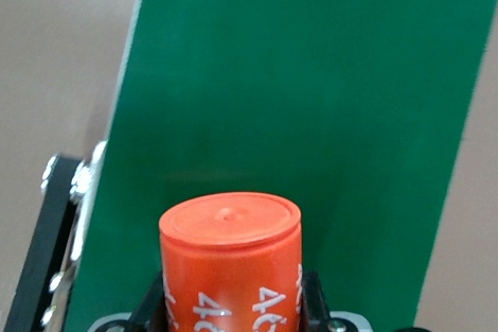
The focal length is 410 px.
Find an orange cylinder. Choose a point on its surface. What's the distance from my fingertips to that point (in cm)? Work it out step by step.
Where the fingertips would meet: at (238, 292), depth ≈ 16.4 cm
Orange cylinder: at (231, 244), depth ≈ 11.5 cm
Ahead = object depth - fingertip depth = 11.5 - 16.4 = -4.9 cm
Right of the fingertips ≈ 0.1 cm
Down from the fingertips ≈ -3.2 cm
Total distance = sqrt(ahead^2 + right^2 + down^2) = sqrt((-4.9)^2 + 0.1^2 + (-3.2)^2) = 5.9 cm
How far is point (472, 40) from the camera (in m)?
0.18
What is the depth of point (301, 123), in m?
0.17
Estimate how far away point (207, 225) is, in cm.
12.7
